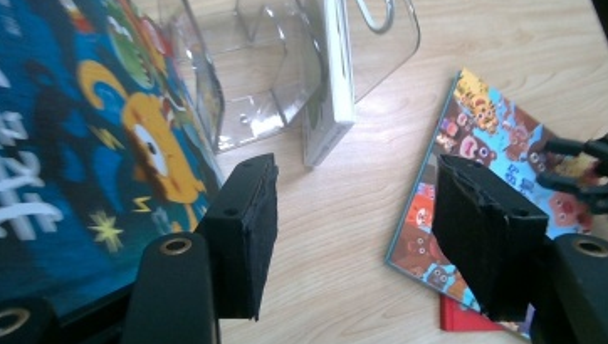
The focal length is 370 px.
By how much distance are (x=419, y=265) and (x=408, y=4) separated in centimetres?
25.0

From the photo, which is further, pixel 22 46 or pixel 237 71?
pixel 237 71

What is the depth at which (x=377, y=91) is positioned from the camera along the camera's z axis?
430 millimetres

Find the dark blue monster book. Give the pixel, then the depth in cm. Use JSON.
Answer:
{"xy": [39, 145], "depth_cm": 14.0}

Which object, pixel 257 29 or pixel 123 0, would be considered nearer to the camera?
pixel 123 0

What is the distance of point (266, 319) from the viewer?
34.0 cm

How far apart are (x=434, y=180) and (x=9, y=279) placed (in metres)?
0.37

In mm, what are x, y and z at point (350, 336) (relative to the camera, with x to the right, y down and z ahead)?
(47, 165, 359)

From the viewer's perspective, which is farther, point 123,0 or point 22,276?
point 123,0

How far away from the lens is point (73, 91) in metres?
0.17

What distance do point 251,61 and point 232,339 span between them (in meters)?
0.28

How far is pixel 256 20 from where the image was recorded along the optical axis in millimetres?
404

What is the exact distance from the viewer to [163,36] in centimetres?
35.1

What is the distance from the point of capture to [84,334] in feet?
0.21

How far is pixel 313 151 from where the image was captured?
0.34m

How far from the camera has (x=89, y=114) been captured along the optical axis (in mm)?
180

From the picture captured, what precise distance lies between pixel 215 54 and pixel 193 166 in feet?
0.51

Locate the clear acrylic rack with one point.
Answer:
(252, 86)

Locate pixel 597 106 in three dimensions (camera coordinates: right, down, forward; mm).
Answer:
(457, -102, 545)
